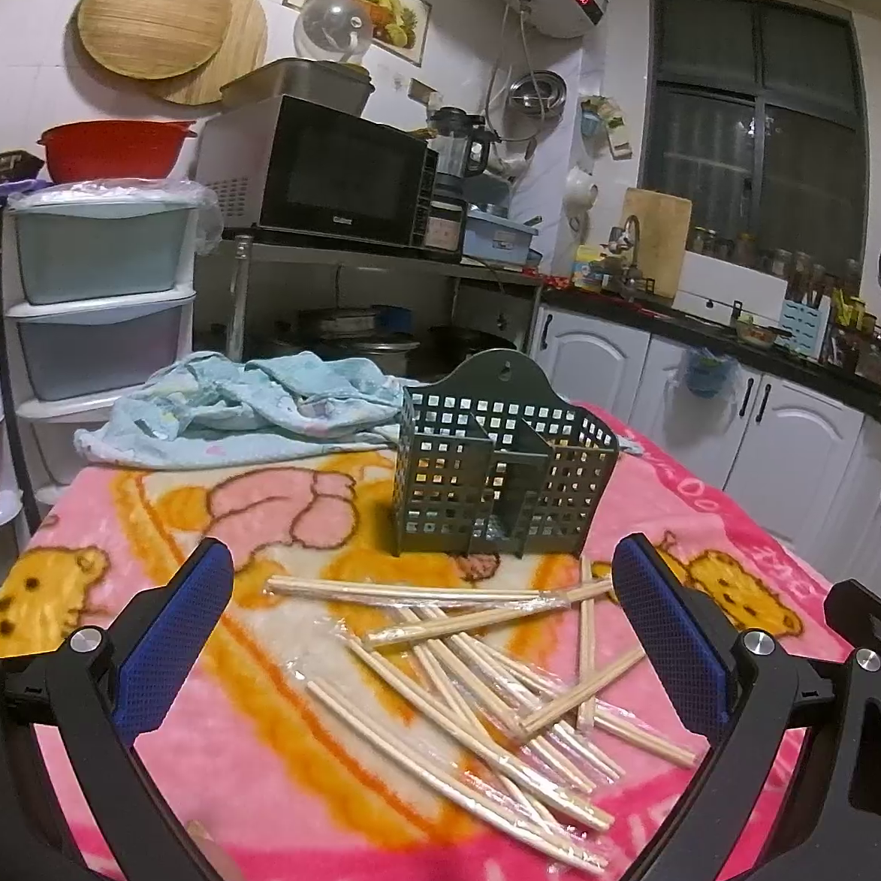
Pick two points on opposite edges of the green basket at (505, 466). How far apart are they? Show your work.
True size: about 17.4 cm
Opposite edges: (503, 552), (508, 350)
Size in the image = sqrt((508 - 503)^2 + (552 - 350)^2) = 202 px
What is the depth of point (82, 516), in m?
0.32
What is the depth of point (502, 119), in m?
1.67
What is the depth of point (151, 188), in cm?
55.4
